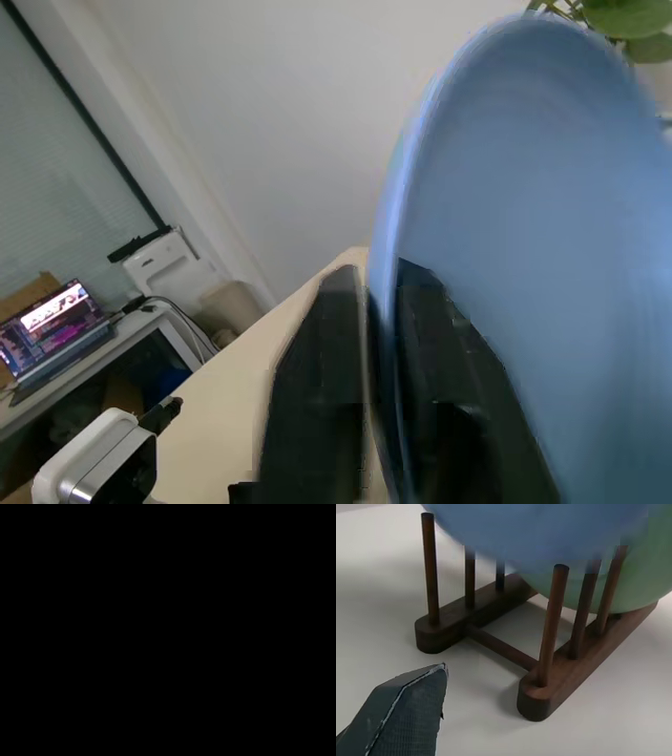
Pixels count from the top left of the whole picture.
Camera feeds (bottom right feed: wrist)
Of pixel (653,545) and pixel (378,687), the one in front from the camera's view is pixel (378,687).
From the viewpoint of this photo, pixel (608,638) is 27 centimeters away.
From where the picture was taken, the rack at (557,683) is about 22 centimeters away.
